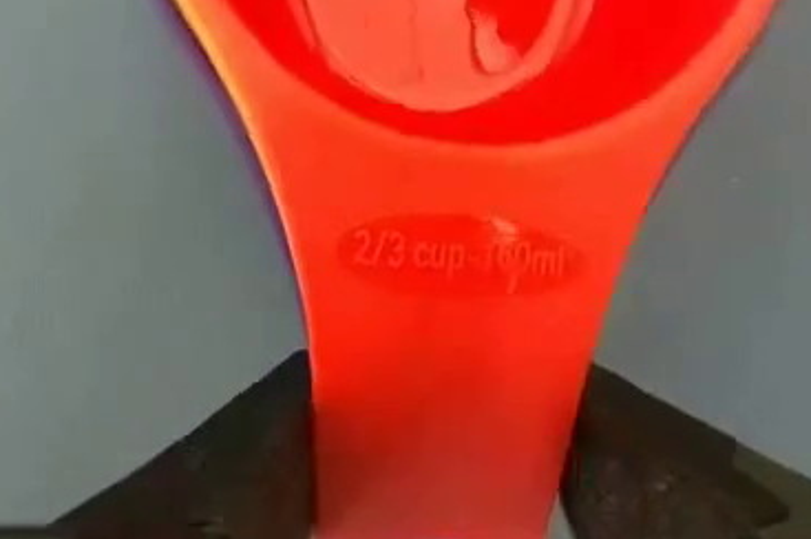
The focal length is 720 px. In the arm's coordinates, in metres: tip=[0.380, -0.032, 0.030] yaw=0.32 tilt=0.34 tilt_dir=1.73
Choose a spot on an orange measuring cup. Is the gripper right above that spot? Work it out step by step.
Orange measuring cup: pixel (476, 16)
Where the gripper would land: (437, 382)
Gap right in the picture ≈ 0.005 m
Gap up in the picture ≈ 0.054 m
Picture right, in the arm's axes = (cos(yaw), sin(yaw)) = (cos(0.32), sin(0.32)) = (0.949, 0.315)
Picture up, in the arm's axes = (-sin(yaw), cos(yaw)) = (-0.315, 0.949)
Move = gap right × picture right + gap up × picture up = 0.005 × (0.949, 0.315) + 0.054 × (-0.315, 0.949) = (-0.012, 0.053) m
New position = tip + move = (0.380, -0.032) + (-0.012, 0.053) = (0.368, 0.021) m
Length of the move = √((-0.012)² + 0.053²) = 0.054 m
Lined up (within 0.02 m)? 0.054 ≥ 0.02, so no
